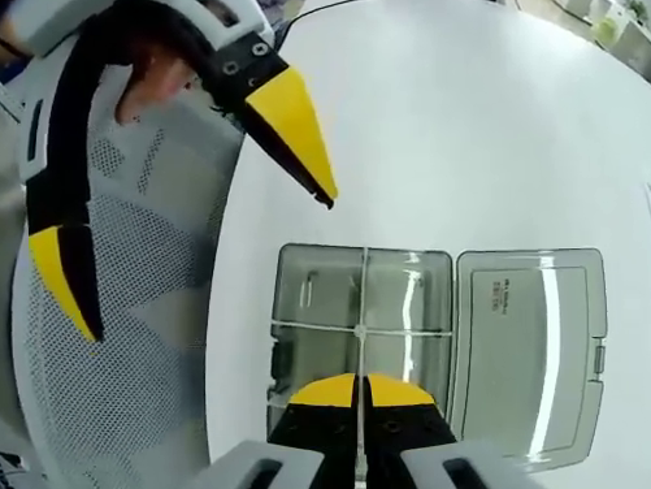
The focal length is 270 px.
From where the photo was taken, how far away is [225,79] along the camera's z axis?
0.07m

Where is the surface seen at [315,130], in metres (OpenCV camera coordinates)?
(-0.004, -0.038, 0.086)

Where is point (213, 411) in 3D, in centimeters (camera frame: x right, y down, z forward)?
(-10.5, 14.9, 20.0)

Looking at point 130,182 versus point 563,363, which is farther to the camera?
point 130,182

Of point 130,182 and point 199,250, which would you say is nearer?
point 130,182

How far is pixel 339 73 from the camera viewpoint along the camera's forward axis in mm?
295

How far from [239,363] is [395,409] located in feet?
0.57

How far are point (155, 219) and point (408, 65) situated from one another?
340 mm

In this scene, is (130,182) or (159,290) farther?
(159,290)

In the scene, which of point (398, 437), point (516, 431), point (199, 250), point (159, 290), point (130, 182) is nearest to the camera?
point (398, 437)

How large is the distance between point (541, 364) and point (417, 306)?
10.8cm

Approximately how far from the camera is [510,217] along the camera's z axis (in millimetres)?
213

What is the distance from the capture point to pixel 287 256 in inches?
7.18

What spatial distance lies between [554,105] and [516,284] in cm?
30.8

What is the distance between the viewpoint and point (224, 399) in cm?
20.2

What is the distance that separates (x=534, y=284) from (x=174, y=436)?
1.115 ft

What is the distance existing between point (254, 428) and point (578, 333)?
0.27 meters

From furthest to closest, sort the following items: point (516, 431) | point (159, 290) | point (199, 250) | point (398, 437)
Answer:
point (199, 250)
point (159, 290)
point (516, 431)
point (398, 437)

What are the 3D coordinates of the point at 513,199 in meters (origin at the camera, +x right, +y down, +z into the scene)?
(0.181, -0.045, 0.217)

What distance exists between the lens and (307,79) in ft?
0.98

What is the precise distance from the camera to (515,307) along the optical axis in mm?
149

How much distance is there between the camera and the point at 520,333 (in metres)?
0.14

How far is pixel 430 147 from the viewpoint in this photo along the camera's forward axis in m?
0.24
